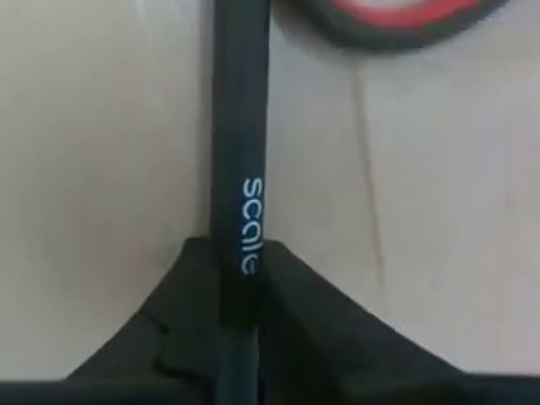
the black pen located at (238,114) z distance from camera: 3.3 in
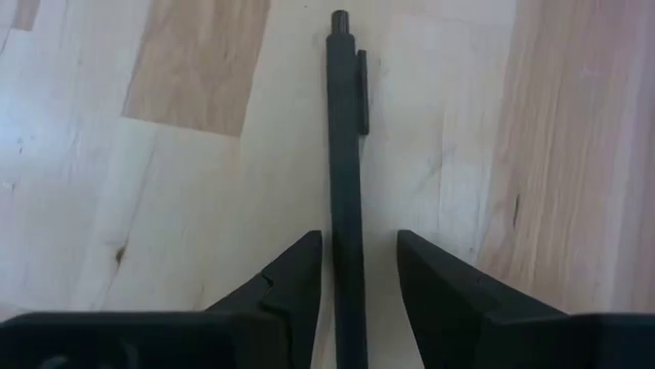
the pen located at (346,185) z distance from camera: 4.2 in
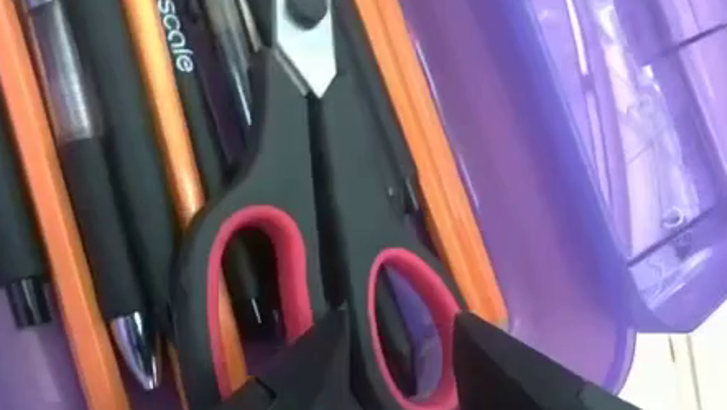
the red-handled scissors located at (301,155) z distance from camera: 4.6 in
